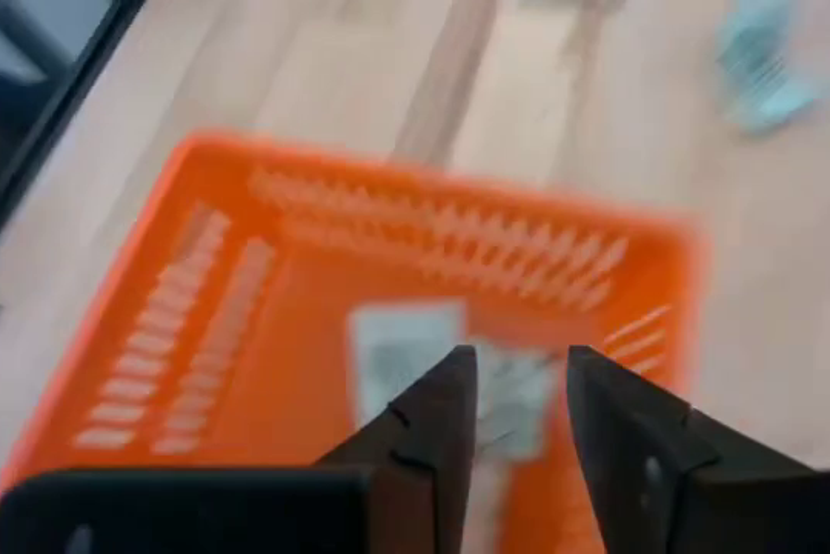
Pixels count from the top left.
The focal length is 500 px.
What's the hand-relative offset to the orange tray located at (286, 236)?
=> left: 8.1 cm, up: 0.5 cm, forward: 8.8 cm
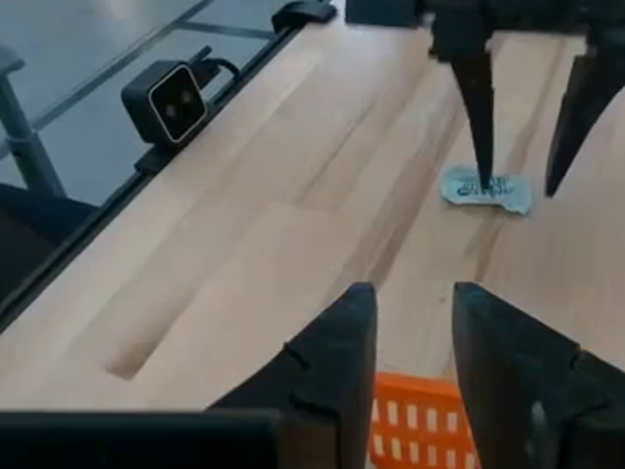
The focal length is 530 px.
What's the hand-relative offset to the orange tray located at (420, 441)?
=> right: 1.1 cm, down: 9.1 cm, forward: 5.7 cm
